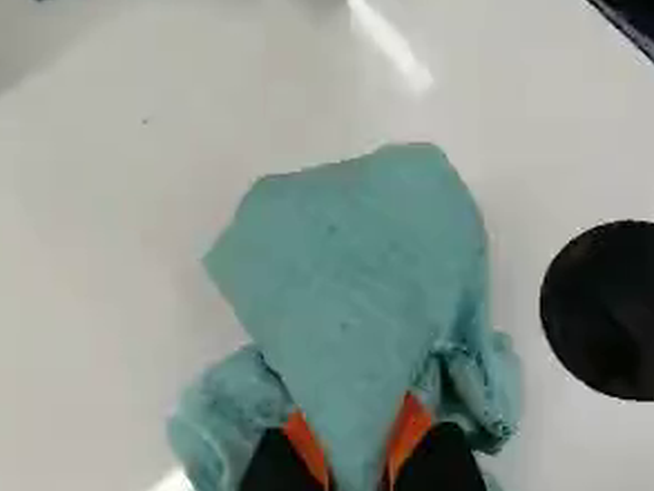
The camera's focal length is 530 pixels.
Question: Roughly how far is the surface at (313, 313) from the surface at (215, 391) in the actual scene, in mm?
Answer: 50

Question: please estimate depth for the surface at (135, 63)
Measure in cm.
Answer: 36.7

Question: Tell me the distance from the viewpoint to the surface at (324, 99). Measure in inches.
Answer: 12.9

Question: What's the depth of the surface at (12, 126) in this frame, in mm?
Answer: 372

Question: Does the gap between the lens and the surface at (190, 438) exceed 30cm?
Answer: No

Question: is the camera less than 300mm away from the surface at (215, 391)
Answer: Yes

